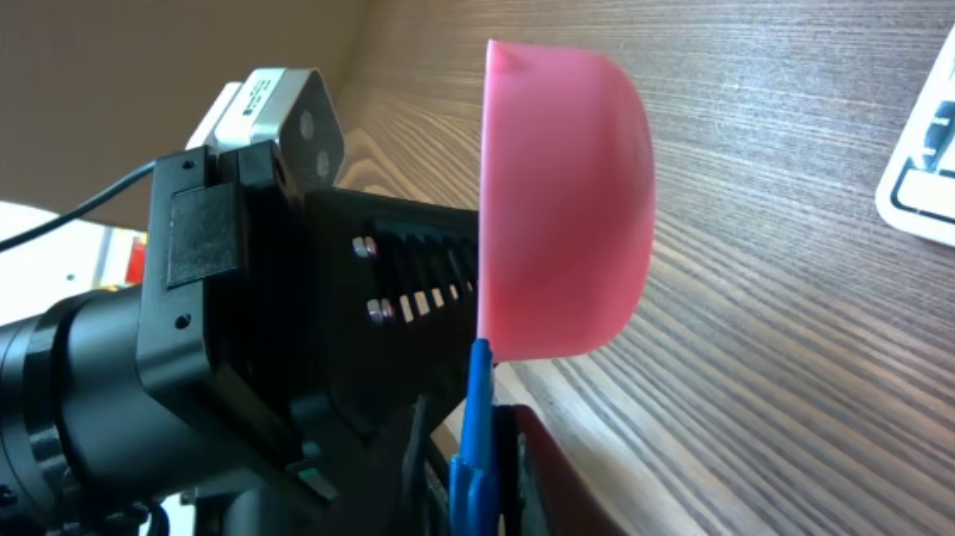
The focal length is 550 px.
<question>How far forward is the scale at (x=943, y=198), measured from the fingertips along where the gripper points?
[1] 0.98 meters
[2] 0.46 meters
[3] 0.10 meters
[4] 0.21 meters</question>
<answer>3</answer>
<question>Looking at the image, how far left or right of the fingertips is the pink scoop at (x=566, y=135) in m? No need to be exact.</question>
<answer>0.02 meters to the right.</answer>
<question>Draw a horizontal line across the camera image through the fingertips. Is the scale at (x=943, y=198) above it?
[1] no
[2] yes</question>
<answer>2</answer>
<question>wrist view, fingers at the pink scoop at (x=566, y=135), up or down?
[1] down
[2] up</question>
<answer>2</answer>
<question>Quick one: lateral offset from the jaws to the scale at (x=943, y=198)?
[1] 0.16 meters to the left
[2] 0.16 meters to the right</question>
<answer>2</answer>
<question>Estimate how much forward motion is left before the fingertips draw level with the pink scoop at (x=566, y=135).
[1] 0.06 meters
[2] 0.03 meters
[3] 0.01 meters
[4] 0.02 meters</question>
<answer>2</answer>
